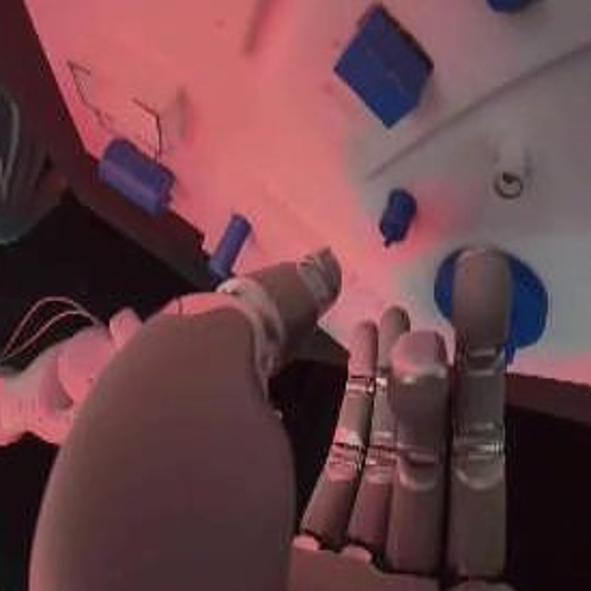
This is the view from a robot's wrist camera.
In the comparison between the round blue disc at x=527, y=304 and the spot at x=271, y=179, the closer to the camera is the round blue disc at x=527, y=304.
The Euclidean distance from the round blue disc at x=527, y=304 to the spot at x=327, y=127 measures 4.2 in.
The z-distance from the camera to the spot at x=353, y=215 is 6.2 in.
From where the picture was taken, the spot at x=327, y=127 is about 4.6 in away.
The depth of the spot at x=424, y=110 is 3.3 in.
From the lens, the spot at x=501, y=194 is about 3.0 in away.
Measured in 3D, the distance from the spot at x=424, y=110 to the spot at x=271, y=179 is 4.0 in.
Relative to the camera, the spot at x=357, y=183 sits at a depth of 5.3 in.
